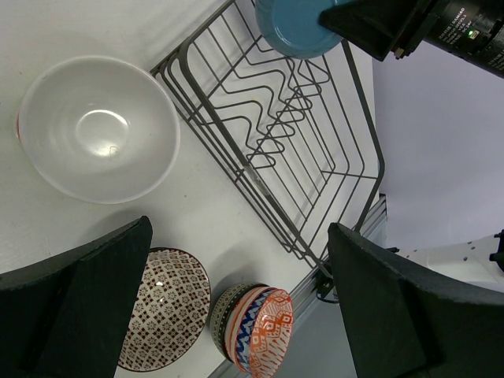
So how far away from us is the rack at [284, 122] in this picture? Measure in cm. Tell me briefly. Around 50.8 cm.
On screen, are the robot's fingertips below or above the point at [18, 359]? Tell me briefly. In the camera image, the robot's fingertips are above the point at [18, 359].
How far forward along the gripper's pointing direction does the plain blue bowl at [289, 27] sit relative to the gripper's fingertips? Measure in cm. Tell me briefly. 26.8 cm forward.
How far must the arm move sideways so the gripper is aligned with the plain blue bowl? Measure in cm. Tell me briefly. Maybe 4.4 cm right.
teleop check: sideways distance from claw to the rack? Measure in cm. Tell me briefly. 5.7 cm right.
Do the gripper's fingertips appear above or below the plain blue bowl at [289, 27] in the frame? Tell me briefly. In the frame, the gripper's fingertips are below the plain blue bowl at [289, 27].
